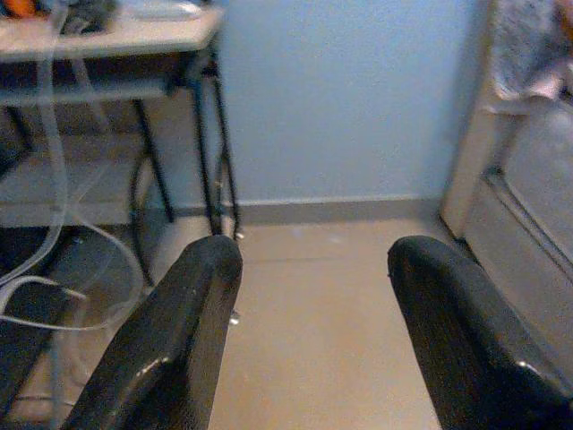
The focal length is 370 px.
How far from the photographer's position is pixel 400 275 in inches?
3.84

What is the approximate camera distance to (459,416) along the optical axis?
68 mm

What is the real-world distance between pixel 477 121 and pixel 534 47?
0.212 meters

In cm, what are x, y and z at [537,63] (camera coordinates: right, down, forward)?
(56.4, -36.0, 82.0)

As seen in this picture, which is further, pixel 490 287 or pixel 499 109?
pixel 499 109

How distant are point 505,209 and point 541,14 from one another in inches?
17.28

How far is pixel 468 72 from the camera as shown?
1029 millimetres

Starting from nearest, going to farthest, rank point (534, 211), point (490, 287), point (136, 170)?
point (490, 287) → point (534, 211) → point (136, 170)

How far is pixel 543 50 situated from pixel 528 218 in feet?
1.244

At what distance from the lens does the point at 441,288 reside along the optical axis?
0.074 metres

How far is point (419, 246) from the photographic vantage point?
0.291ft

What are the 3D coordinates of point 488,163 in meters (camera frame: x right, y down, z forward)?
(0.522, -0.148, 0.953)

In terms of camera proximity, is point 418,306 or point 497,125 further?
point 497,125

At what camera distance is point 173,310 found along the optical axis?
0.065m

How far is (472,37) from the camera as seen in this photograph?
96.9 cm

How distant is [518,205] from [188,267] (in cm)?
96.6

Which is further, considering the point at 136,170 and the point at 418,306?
the point at 136,170

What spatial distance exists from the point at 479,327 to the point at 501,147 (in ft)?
3.361

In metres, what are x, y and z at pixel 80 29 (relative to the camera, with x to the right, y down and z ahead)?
(-0.375, -0.338, 0.629)

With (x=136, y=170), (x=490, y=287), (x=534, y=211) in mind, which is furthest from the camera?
(x=136, y=170)

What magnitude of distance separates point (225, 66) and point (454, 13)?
0.622 meters

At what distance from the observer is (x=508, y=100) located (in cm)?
87.2

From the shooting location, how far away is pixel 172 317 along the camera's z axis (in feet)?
0.210
